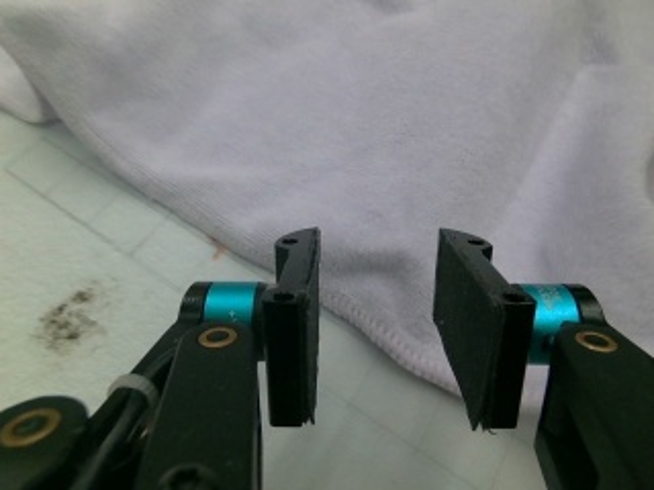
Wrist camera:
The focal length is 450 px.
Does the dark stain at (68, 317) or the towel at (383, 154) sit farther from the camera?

The towel

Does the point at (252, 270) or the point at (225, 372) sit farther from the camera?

The point at (252, 270)

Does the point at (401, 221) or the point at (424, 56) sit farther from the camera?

The point at (424, 56)

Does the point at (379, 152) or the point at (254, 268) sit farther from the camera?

The point at (379, 152)

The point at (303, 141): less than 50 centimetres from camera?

Yes

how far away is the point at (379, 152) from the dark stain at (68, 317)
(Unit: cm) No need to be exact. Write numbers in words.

Thirteen centimetres

